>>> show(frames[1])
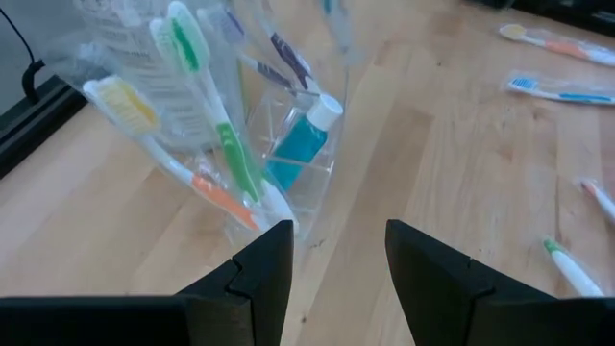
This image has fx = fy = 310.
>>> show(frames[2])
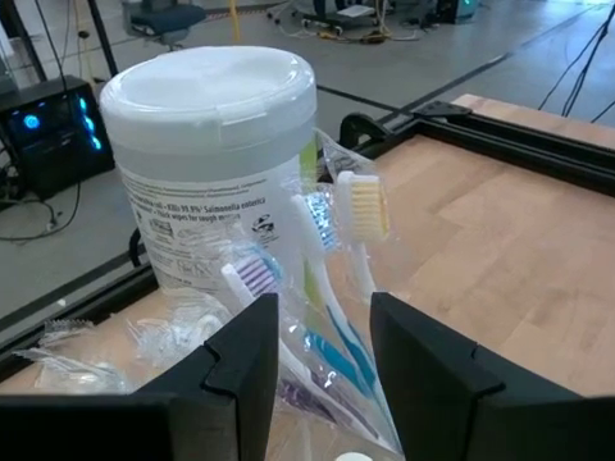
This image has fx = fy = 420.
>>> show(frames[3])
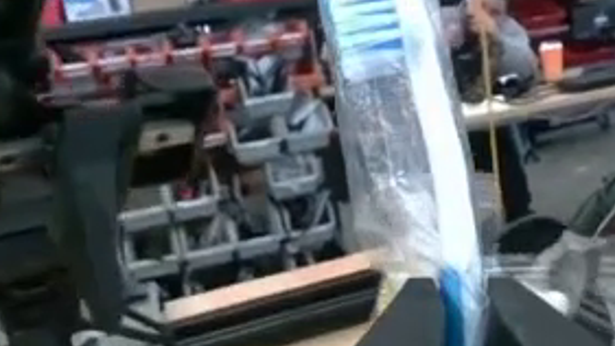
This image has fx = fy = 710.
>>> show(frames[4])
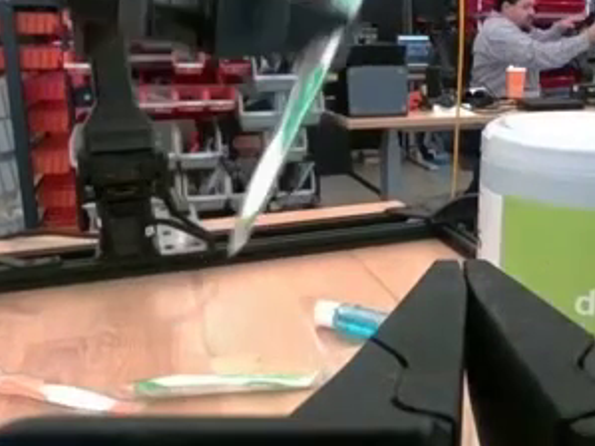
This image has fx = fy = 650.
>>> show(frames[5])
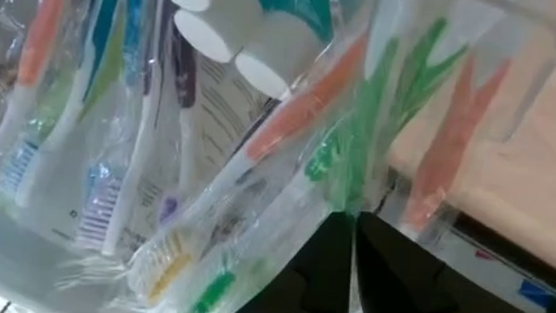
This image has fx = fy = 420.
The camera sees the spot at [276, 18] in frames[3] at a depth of 2.161 metres.
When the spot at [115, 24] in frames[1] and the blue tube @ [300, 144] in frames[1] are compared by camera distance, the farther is the blue tube @ [300, 144] in frames[1].
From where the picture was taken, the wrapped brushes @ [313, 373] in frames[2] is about 0.189 metres away.
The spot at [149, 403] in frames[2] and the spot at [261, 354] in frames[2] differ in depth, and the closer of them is the spot at [149, 403] in frames[2].
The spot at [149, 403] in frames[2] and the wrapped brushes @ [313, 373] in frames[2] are 0.163 metres apart.
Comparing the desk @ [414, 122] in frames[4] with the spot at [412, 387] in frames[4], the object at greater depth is the desk @ [414, 122] in frames[4].
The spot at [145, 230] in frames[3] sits 2.091 metres from the camera.
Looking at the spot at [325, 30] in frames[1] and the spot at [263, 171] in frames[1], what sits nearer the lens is the spot at [263, 171] in frames[1].
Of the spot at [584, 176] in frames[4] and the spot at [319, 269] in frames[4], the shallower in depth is the spot at [584, 176] in frames[4].
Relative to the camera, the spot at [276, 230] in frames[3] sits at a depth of 2.175 metres.
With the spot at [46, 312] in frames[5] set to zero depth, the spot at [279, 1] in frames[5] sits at -0.070 metres.
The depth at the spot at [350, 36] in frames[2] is 4.089 metres.
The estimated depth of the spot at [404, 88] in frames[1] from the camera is 0.376 metres.
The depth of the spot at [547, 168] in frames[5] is 0.264 metres.
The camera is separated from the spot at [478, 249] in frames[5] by 0.410 metres.
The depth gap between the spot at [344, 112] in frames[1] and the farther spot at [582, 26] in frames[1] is 0.115 metres.
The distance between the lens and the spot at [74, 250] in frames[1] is 0.254 metres.
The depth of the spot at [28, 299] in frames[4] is 0.666 metres.
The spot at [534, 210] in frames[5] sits 0.325 metres from the camera.
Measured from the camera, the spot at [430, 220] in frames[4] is 0.784 metres away.
